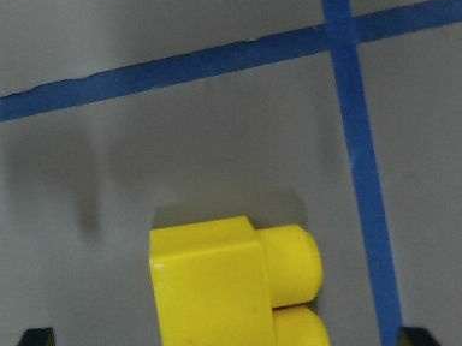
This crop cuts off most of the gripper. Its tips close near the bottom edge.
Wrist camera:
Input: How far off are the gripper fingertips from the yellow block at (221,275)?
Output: ~26 mm
